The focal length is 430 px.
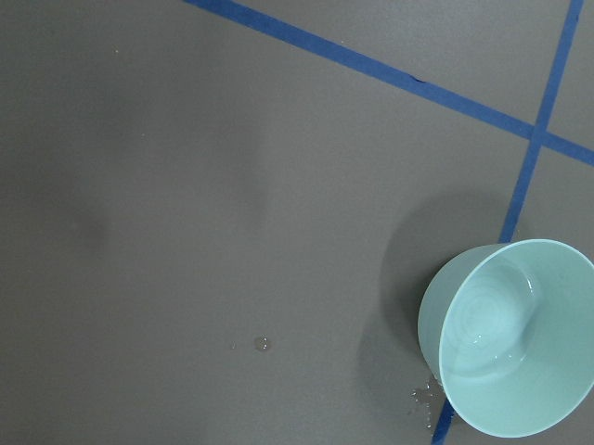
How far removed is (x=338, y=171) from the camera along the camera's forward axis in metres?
0.259

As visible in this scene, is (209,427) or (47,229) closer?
(47,229)

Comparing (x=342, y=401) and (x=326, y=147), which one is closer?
(x=326, y=147)

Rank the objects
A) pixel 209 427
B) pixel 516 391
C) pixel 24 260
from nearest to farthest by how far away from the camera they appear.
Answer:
pixel 24 260
pixel 209 427
pixel 516 391

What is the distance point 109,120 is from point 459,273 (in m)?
0.210

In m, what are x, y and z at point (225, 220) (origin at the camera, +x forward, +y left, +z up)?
(0.247, 0.041, 0.002)

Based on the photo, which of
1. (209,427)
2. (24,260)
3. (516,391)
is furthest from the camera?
(516,391)

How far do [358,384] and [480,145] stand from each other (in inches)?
6.81

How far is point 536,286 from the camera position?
28.7 centimetres

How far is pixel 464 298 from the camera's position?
0.282m

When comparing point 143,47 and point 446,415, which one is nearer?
point 143,47

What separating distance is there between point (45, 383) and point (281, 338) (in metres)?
0.132

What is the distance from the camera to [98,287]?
23.5cm

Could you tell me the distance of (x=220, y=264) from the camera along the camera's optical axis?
249mm

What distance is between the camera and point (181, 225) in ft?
0.792

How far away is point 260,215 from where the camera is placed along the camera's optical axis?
25.1cm

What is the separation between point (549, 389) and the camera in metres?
0.271

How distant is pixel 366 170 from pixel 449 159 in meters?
0.057

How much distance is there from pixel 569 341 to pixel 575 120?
0.148 metres

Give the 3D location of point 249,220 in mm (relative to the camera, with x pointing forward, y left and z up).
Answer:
(250, 28, 2)

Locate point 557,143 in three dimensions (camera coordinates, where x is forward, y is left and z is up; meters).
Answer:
(0.291, -0.176, 0.055)

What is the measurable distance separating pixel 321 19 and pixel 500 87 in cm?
12.4

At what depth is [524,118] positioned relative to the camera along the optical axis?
11.14 inches
